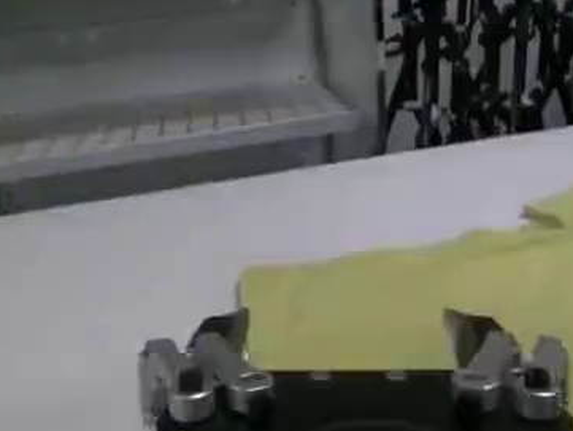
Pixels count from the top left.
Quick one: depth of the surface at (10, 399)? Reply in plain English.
Its depth is about 0.354 m.
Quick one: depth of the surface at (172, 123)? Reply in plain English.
Its depth is about 1.177 m.
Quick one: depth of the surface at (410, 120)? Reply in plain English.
Its depth is about 1.430 m.
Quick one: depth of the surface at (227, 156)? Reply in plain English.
Its depth is about 1.462 m.
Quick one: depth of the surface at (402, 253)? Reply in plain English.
Its depth is about 0.455 m.
